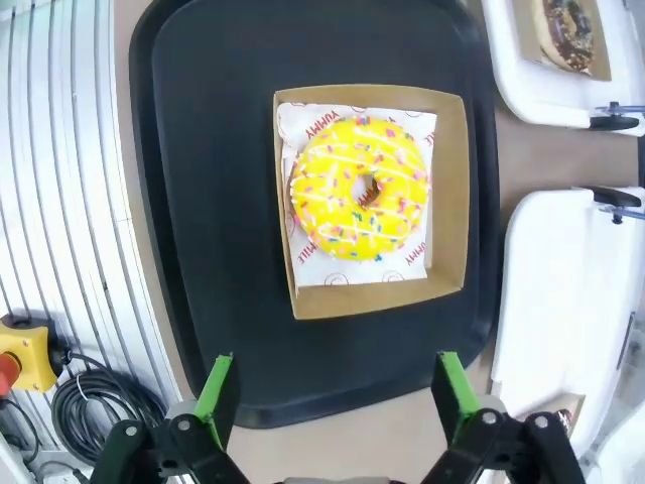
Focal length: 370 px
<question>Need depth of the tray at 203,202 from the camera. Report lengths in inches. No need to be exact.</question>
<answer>9</answer>
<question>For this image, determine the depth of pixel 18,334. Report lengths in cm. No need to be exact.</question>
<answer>29</answer>
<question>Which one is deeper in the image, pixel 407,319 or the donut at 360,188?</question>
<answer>pixel 407,319</answer>
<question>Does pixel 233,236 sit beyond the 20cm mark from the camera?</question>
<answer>Yes.</answer>
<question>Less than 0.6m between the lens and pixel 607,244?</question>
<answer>Yes.</answer>
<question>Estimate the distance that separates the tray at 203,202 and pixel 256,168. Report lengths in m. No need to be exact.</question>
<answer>0.04</answer>
